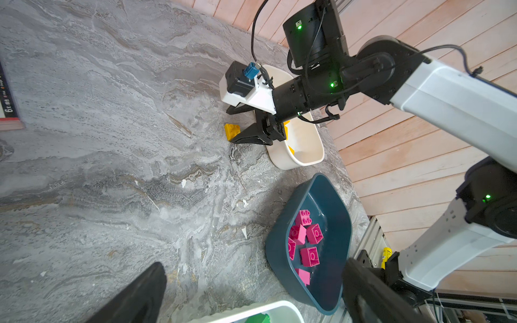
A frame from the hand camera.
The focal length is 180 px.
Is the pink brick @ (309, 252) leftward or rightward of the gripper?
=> That's right.
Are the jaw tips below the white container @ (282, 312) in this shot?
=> No.
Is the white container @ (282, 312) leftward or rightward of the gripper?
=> That's right.
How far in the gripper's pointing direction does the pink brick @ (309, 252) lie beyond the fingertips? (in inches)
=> 8.0 in forward.
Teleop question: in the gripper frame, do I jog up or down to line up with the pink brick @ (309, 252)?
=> Move down.
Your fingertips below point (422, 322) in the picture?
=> No.
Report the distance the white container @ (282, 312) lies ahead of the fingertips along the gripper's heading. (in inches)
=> 3.3 in more.
